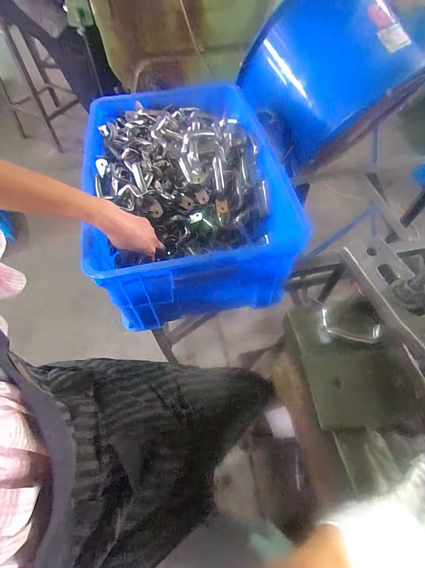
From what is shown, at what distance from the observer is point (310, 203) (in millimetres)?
1726

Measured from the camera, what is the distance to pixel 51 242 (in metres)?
1.26

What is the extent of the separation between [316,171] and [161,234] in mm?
669

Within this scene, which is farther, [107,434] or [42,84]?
[42,84]

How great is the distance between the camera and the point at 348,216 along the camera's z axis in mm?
1741

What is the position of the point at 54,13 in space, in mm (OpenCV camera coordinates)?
(-732, -1256, 1344)

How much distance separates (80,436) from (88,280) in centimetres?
98.2

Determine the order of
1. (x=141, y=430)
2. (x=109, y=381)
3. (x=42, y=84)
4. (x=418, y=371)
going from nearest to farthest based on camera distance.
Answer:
(x=418, y=371), (x=141, y=430), (x=109, y=381), (x=42, y=84)

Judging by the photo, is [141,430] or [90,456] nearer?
[90,456]

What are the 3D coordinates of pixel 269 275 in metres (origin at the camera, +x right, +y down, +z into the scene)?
(0.106, -0.016, 0.535)

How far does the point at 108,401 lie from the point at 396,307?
0.39m

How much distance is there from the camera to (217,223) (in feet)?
1.97

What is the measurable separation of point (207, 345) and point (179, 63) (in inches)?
47.89

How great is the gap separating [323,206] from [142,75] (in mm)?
1209

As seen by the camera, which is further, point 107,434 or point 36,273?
point 36,273

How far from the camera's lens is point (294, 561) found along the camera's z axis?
21.6 centimetres

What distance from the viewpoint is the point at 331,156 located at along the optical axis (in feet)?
3.03

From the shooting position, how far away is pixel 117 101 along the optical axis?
0.67 metres

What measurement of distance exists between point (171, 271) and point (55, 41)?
170.0 centimetres

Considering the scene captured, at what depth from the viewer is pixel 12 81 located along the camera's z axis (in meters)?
1.62

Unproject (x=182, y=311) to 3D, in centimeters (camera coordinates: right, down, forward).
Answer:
(-5.6, 5.0, 53.9)

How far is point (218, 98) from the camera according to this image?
0.66 m

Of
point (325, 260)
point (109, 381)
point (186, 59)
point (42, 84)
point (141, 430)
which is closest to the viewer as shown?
point (141, 430)
